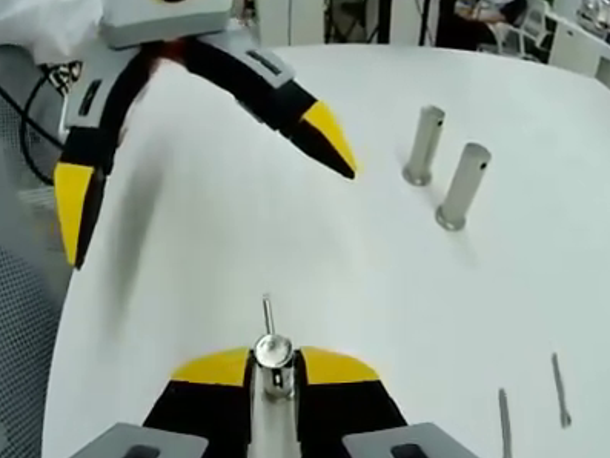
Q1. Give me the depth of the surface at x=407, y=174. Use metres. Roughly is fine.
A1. Approx. 0.27 metres.

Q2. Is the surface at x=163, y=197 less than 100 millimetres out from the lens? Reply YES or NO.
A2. NO.

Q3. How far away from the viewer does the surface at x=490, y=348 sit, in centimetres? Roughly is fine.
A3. Approx. 17 centimetres.

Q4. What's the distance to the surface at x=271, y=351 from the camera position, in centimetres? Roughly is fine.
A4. Approx. 11 centimetres.

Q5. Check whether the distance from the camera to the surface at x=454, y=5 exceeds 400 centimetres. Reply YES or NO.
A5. NO.

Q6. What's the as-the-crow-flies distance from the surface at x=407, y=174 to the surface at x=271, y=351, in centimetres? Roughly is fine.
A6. Approx. 20 centimetres.

